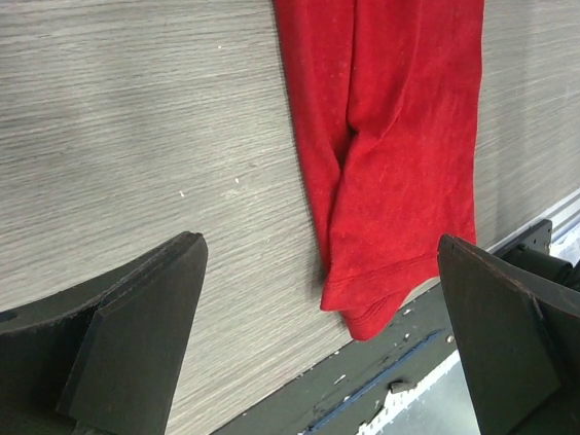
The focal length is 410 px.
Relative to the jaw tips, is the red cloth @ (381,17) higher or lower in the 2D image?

higher

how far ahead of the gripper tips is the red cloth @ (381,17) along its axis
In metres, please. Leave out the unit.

0.189

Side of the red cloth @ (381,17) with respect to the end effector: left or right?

right

